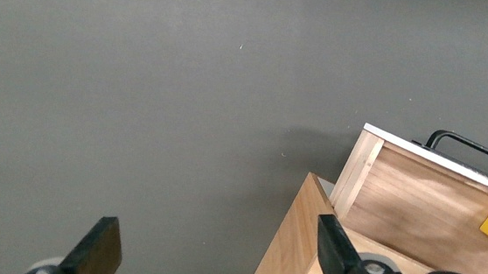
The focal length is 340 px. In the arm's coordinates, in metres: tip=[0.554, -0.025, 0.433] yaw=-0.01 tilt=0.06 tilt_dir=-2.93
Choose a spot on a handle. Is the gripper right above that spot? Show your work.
Handle: pixel (440, 134)
Going straight down, the gripper lands at: (251, 119)
Error right in the image ≈ 0.250 m
Error up in the image ≈ -0.002 m
Image right, in the arm's axes = (cos(yaw), sin(yaw)) = (cos(-0.01), sin(-0.01)) = (1.000, -0.010)
Image up, in the arm's axes = (-sin(yaw), cos(yaw)) = (0.010, 1.000)
Move = error right × image right + error up × image up = 0.250 × (1.000, -0.010) + (-0.002) × (0.010, 1.000) = (0.250, -0.005) m
New position = tip + move = (0.554, -0.025) + (0.250, -0.005) = (0.804, -0.030) m
Distance to move = √(0.250² + (-0.005)²) = 0.250 m
Lined up (within 0.02 m)? 0.250 ≥ 0.02, so no
